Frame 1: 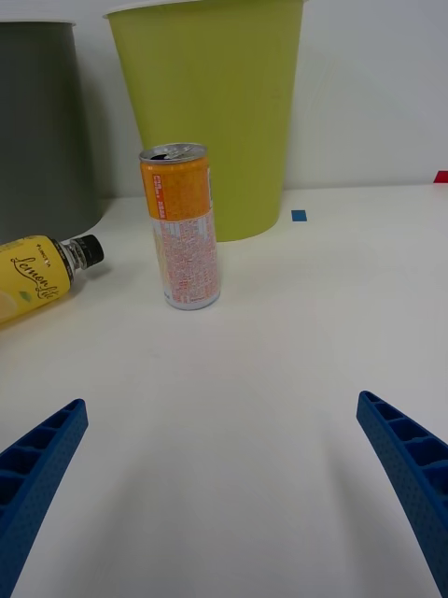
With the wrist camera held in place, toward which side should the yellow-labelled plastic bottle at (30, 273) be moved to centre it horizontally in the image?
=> right
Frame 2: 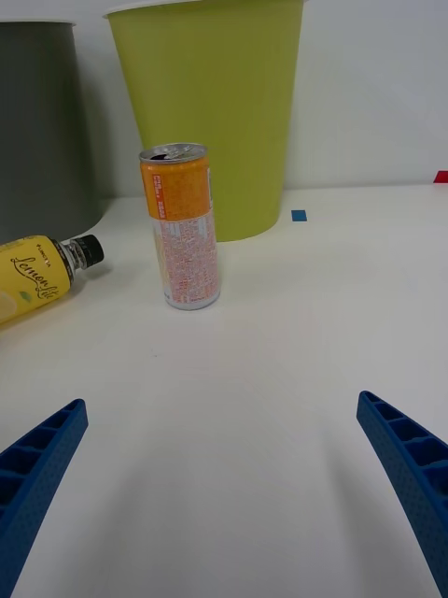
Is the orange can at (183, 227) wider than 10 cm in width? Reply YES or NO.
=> NO
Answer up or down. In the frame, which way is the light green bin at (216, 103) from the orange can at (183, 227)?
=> up
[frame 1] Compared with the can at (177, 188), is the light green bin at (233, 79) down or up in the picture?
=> up
